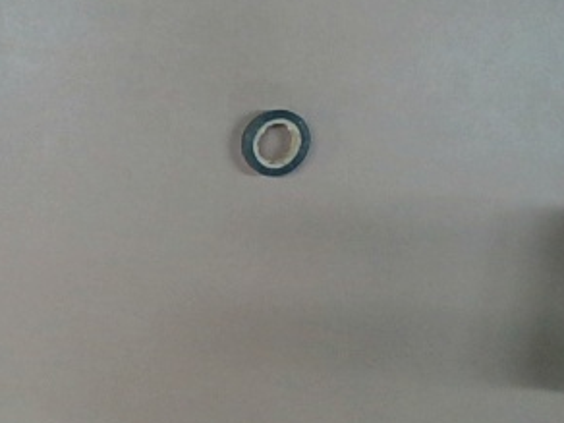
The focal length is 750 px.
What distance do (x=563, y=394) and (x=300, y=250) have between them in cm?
26.4

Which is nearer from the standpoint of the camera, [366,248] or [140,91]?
[140,91]

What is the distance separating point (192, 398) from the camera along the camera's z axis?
2.086 ft

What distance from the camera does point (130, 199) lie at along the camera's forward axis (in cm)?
60.3

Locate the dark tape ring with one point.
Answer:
(275, 143)

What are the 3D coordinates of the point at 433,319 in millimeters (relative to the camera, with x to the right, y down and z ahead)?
(125, 91, 662)

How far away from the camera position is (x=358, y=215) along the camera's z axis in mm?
638

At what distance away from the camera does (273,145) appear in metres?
0.618

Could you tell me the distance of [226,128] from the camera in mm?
609

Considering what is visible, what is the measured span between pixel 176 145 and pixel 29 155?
120mm

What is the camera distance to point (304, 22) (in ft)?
1.994

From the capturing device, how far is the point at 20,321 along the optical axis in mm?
601

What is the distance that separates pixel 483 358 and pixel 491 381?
2.2cm

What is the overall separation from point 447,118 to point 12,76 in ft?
1.160

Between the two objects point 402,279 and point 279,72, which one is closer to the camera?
point 279,72

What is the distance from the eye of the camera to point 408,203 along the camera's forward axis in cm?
64.4

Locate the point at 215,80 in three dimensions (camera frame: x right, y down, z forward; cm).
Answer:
(-5.4, -10.5, 60.2)

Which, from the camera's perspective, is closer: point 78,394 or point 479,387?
point 78,394
